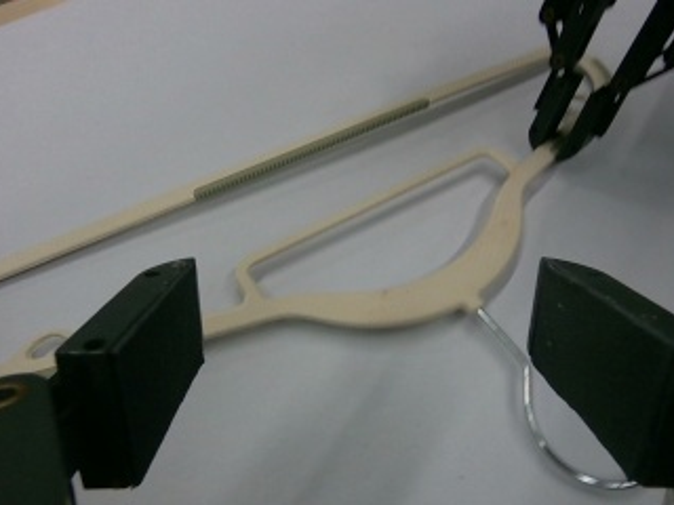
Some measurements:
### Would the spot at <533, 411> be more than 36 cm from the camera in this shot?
no

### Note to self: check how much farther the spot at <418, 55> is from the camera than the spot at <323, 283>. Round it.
around 13 cm

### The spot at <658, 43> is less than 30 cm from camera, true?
yes

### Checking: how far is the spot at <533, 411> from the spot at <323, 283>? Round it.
around 10 cm

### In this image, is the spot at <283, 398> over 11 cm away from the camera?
yes

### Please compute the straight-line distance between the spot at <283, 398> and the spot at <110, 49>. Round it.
around 30 cm

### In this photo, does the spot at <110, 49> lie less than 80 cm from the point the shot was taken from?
yes

